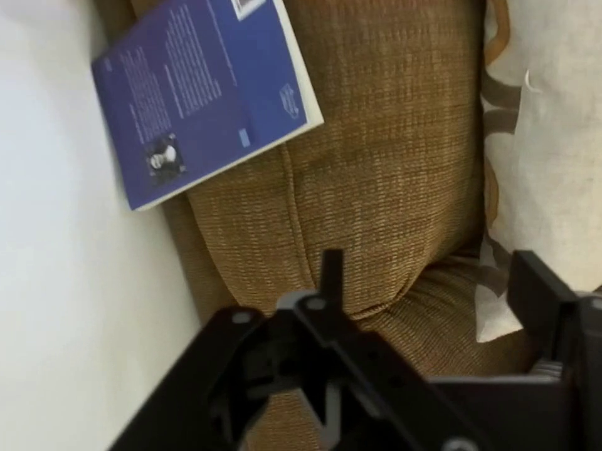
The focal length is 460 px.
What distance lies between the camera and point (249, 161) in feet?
1.25

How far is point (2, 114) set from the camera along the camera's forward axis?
38.8cm

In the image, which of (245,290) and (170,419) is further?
(245,290)

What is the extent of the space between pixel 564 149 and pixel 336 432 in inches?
14.39

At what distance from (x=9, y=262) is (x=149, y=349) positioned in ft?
0.47

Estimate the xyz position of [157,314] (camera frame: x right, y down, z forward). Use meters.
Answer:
(-0.139, 0.087, 0.462)

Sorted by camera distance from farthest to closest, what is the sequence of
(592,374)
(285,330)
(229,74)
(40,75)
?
(40,75) > (229,74) > (285,330) > (592,374)

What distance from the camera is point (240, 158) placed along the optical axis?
1.175 ft

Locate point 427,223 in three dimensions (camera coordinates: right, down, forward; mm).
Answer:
(116, -2, 413)

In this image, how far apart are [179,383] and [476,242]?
51.5cm

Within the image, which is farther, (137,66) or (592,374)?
(137,66)

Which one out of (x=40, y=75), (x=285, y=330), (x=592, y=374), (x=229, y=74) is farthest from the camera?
(x=40, y=75)

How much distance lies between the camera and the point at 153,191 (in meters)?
0.42

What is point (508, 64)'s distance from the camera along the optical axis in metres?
0.40

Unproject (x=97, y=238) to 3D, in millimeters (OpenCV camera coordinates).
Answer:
(-181, 12, 429)

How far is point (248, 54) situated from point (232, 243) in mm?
157

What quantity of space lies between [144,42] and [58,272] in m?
0.21

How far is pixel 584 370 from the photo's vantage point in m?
0.09

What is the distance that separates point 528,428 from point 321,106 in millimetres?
322

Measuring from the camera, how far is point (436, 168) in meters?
0.41

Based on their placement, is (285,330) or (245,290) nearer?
(285,330)

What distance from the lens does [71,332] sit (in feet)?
1.30

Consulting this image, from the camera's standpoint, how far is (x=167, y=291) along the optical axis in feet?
1.55
